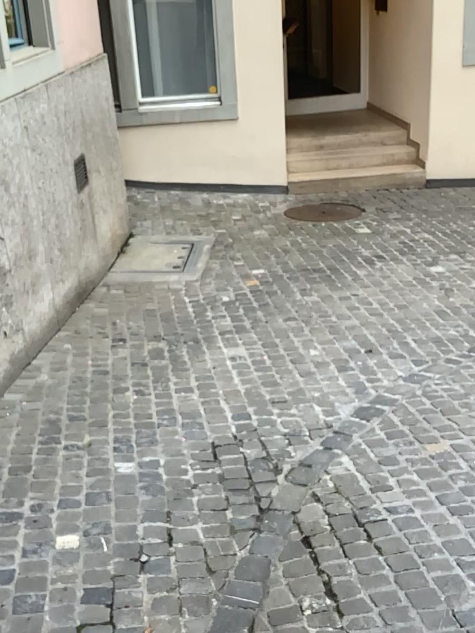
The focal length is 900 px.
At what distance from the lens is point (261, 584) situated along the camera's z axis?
2811 mm

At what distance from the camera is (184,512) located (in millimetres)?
3281

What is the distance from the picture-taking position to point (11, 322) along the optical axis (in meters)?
4.62

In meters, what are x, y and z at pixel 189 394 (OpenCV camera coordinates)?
(-0.23, 0.38, 4.39)

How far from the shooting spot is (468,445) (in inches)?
148

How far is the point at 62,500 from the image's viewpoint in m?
3.37

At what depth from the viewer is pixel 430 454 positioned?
3.69 m

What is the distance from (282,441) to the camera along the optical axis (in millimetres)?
3869

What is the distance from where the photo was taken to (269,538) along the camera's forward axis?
309 cm

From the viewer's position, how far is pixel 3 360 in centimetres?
444
